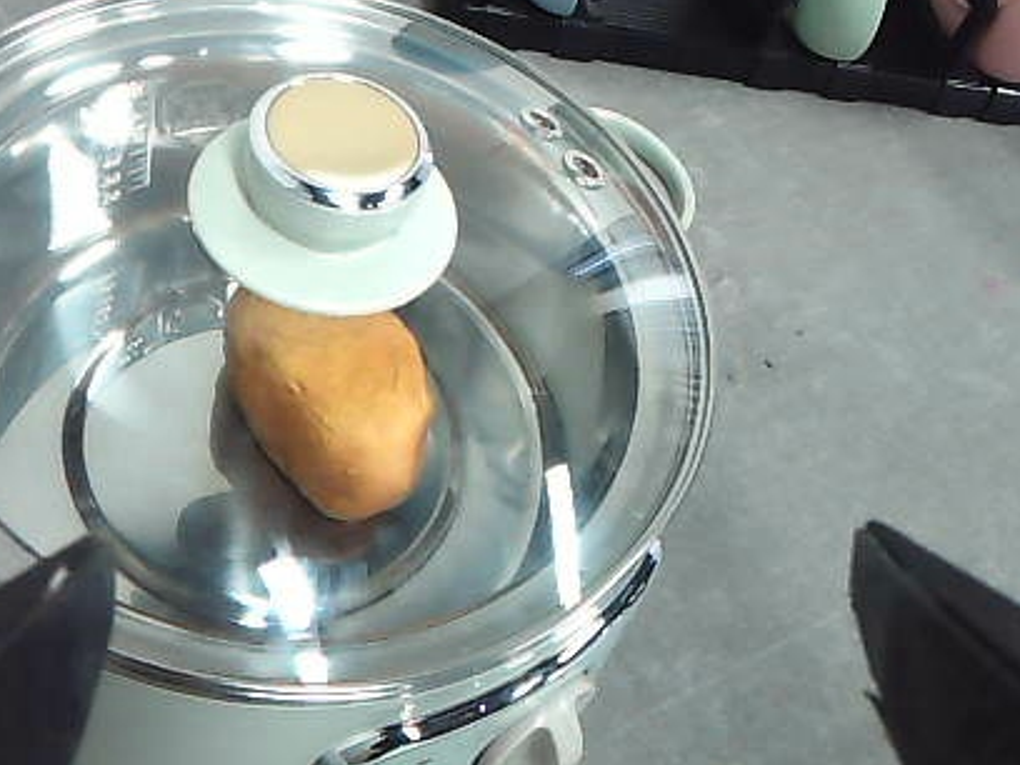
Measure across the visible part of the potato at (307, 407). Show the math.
Real span: about 6.9 cm
Opposite edges: (232, 395), (432, 428)
Span in pixels = sqrt((432 - 232)^2 + (428 - 395)^2) = 203 px
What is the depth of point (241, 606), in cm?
36.8
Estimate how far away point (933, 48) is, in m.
0.704
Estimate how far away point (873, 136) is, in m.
0.678
